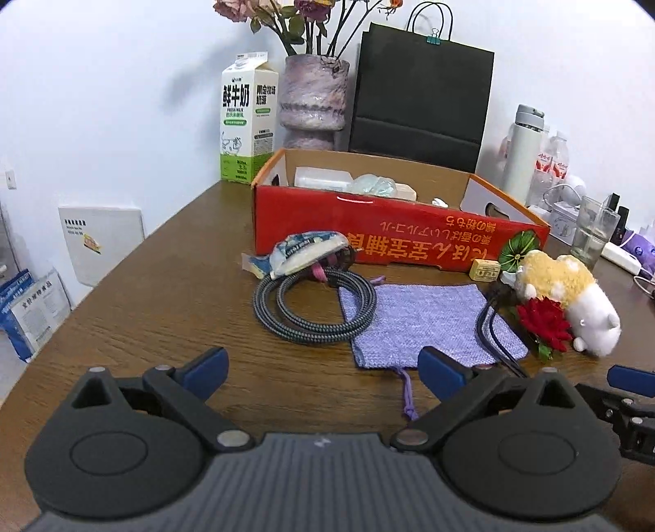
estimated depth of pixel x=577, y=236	402 millimetres
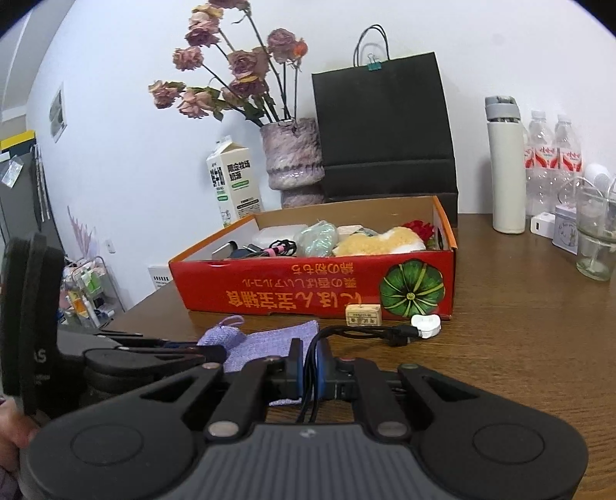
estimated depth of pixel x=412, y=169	459 millimetres
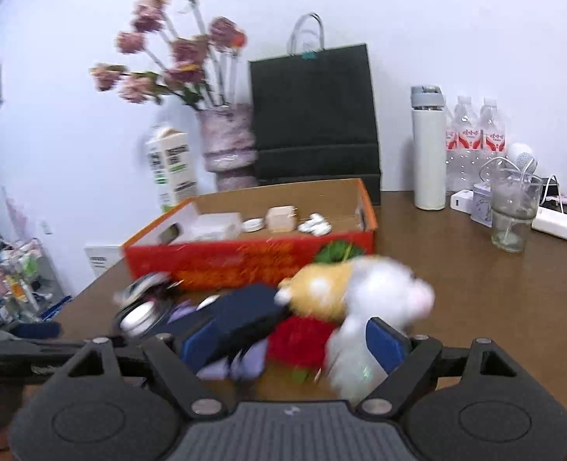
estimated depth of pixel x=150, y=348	78 millimetres
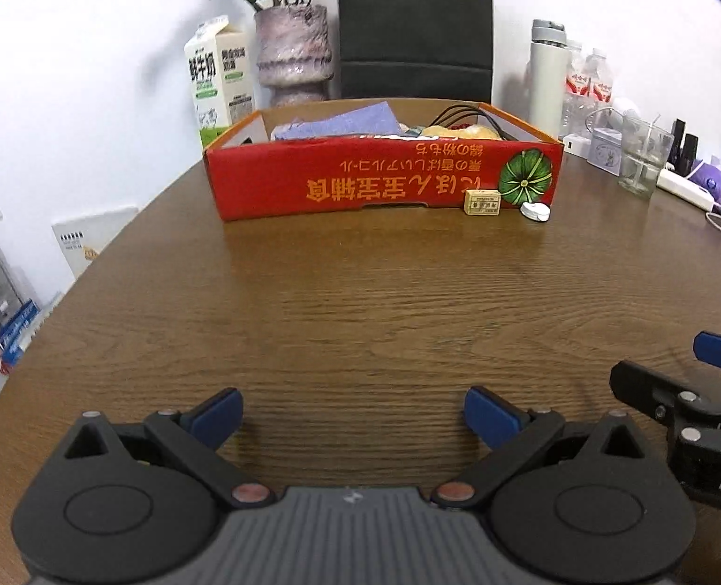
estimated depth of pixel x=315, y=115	444 millimetres
